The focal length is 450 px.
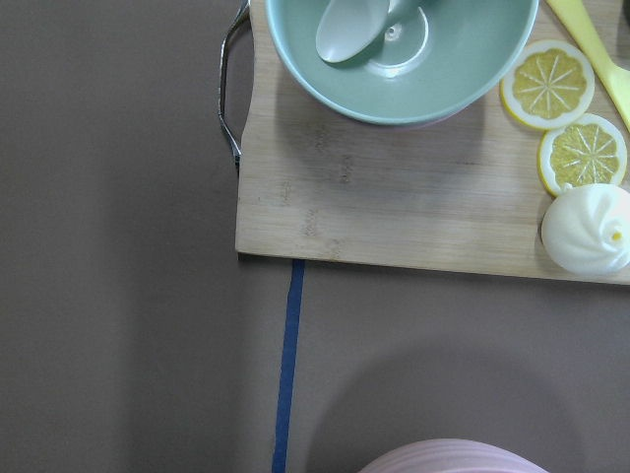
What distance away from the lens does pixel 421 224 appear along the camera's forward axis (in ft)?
1.019

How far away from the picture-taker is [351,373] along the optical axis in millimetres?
325

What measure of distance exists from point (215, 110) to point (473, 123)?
176mm

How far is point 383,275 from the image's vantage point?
1.048ft

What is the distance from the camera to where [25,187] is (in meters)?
0.322

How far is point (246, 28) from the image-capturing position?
31.0 centimetres

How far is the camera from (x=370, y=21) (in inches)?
10.53

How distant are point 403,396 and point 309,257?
121mm

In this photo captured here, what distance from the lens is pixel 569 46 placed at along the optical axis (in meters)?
0.300

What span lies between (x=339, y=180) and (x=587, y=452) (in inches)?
10.36

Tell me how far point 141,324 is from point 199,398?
68 mm

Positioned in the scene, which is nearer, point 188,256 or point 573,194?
point 573,194

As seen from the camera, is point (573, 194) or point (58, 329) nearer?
point (573, 194)

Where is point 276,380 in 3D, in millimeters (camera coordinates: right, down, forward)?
(-29, 104, 326)

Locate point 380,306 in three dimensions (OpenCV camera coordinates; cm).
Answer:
(4.5, 5.1, 32.1)

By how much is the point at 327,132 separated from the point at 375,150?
0.035 metres

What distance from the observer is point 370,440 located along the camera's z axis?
328 mm

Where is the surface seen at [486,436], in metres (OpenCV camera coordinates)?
(0.122, 0.144, 0.326)

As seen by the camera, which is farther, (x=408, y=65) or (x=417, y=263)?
(x=417, y=263)

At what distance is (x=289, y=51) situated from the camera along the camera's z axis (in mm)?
247

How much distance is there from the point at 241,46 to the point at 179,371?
0.233 meters
